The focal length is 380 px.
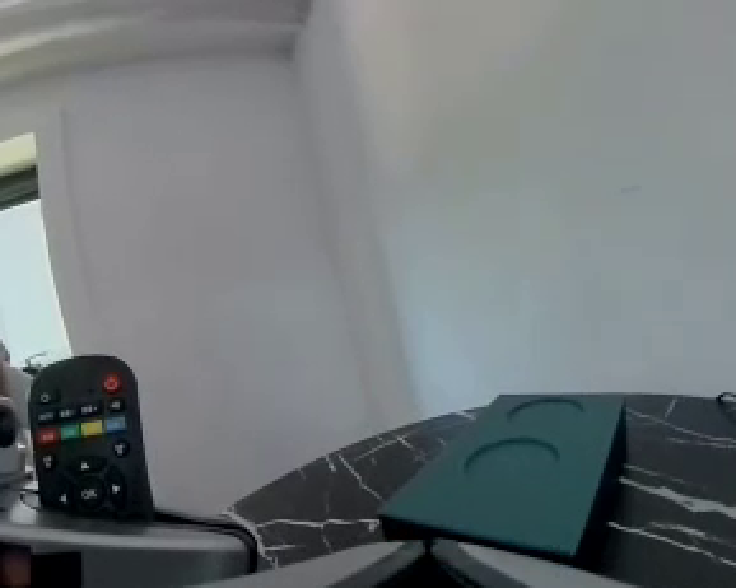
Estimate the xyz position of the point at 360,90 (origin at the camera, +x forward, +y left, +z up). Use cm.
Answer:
(108.2, 3.5, 58.7)

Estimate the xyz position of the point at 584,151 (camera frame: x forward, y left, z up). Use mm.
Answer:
(498, -305, 219)

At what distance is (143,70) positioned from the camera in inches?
54.06

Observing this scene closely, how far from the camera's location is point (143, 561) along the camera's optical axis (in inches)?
3.94

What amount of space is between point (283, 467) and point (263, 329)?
0.562m

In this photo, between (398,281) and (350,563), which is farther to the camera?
(398,281)

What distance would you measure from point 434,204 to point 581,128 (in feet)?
1.336

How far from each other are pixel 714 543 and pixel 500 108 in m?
0.686

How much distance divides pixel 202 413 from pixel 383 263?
889mm

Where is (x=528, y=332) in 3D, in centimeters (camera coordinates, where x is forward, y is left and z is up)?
(67.6, -29.9, -6.7)

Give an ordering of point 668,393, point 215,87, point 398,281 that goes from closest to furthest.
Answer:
point 668,393
point 398,281
point 215,87

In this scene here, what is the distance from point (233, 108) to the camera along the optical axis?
1484mm

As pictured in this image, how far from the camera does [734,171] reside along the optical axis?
0.313 metres

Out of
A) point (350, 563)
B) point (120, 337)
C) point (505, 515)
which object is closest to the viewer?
point (350, 563)

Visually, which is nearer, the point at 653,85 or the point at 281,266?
the point at 653,85

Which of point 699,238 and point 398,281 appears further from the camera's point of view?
point 398,281

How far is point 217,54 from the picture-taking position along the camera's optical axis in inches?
57.79

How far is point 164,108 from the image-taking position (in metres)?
1.399

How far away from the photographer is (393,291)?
1148mm

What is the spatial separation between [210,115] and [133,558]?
1654 millimetres

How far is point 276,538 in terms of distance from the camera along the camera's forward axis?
0.368m

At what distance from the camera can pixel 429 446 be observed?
0.489 meters

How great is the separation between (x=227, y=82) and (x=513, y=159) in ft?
4.341
